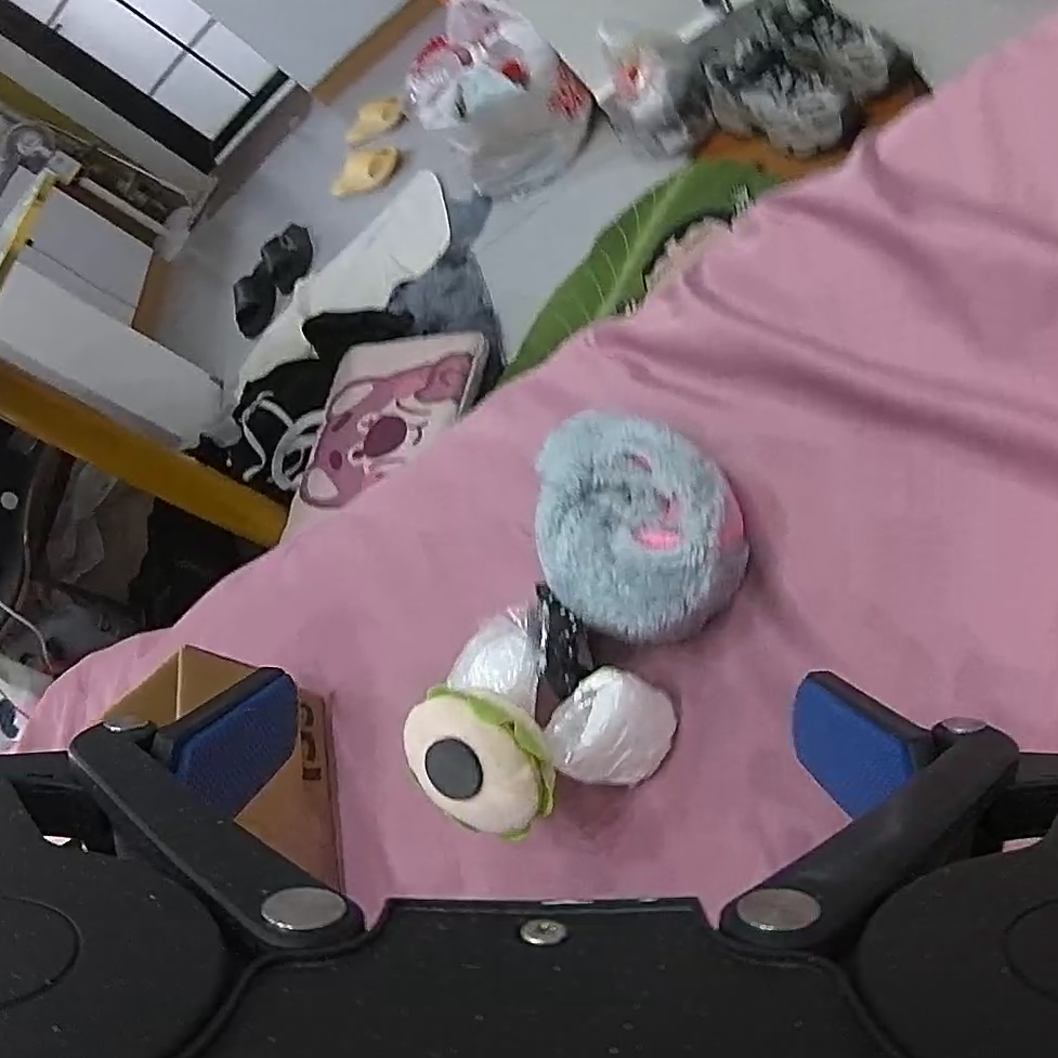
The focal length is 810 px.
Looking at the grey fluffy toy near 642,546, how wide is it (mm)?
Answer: Something like 73 millimetres.
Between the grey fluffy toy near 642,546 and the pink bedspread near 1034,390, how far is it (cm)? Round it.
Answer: They're about 15 centimetres apart.
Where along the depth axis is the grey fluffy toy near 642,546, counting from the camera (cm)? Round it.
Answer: I'd estimate 27 centimetres.
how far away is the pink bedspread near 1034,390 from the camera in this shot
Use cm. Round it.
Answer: 23 centimetres.
